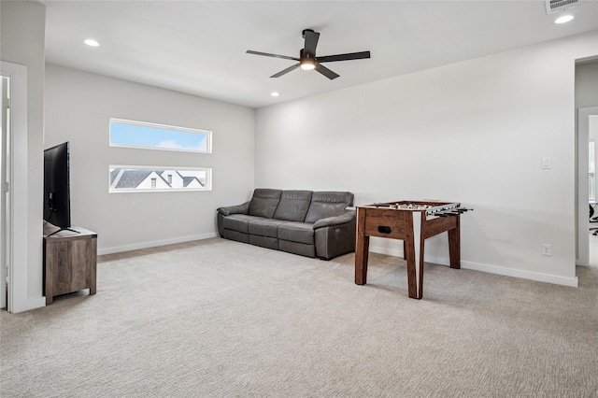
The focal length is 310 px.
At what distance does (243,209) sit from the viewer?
6184 millimetres

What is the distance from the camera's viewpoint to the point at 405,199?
4516mm

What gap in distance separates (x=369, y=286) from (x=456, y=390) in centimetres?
165

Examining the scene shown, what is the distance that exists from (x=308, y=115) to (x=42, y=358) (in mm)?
4947

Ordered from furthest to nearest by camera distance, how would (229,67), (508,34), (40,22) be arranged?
(229,67)
(508,34)
(40,22)

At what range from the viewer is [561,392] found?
1574 mm

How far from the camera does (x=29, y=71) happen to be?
8.43ft

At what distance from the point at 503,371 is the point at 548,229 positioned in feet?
7.86

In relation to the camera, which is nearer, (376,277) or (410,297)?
(410,297)

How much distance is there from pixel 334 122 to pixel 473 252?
2.93 meters

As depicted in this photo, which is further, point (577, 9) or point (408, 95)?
point (408, 95)

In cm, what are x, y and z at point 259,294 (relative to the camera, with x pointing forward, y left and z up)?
(295, 38, -91)

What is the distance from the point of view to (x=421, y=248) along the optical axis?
2.95 metres

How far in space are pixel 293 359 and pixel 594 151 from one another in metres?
7.98

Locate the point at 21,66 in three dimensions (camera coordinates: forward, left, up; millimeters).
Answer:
(2531, 2265, 1081)

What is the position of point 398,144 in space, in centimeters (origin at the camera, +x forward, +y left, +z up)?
(459, -148, 81)

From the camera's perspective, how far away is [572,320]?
7.91 feet

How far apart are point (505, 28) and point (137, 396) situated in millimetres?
4211

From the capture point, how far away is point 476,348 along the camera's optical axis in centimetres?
201

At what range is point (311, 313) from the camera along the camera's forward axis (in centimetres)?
254

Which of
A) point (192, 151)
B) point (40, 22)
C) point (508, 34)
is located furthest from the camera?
point (192, 151)

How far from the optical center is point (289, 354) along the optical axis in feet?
6.32
